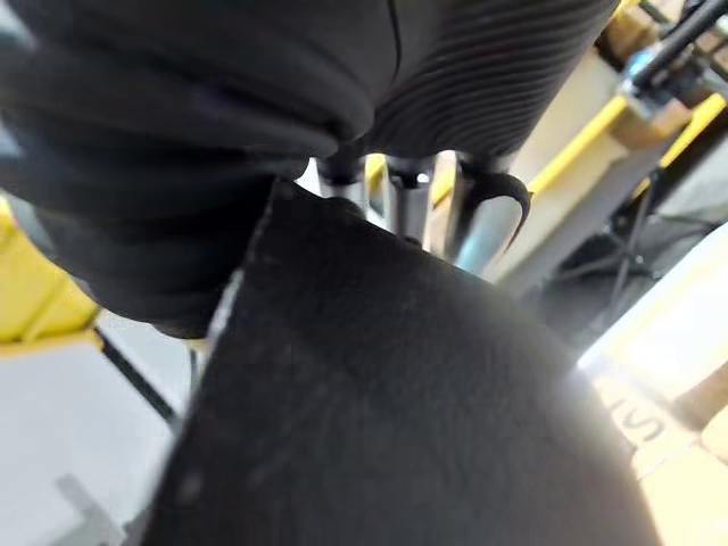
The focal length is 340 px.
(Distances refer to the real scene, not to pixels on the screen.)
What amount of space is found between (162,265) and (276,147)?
0.097 feet

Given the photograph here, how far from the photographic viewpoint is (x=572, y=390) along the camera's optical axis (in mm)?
61

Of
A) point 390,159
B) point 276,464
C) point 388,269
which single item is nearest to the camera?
point 276,464

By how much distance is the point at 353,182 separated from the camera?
0.111 meters

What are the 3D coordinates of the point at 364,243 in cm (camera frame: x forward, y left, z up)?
(6.3, -0.1, 0.8)

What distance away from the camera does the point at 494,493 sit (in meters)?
0.042

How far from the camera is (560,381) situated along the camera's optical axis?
6.1 centimetres

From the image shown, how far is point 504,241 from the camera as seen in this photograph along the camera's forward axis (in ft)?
0.373

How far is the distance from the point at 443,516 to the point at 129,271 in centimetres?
6.2

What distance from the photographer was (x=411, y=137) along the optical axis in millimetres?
84

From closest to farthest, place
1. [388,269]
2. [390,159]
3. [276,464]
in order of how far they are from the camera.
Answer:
1. [276,464]
2. [388,269]
3. [390,159]

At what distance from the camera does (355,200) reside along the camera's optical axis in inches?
4.57

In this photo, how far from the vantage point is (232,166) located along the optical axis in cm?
5.5

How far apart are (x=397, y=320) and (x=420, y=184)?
7.0cm

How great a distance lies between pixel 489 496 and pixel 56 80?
69 mm

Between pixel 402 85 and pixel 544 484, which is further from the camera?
pixel 402 85

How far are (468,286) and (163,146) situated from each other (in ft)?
0.189

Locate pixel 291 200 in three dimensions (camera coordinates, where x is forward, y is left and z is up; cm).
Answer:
(6.4, 1.2, 1.6)

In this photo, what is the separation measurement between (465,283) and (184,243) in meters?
0.054

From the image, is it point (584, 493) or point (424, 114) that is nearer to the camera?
point (584, 493)

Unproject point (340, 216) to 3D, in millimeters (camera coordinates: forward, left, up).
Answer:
(67, 3, 14)

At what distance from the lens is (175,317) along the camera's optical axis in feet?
0.246

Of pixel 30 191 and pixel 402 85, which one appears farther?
pixel 402 85
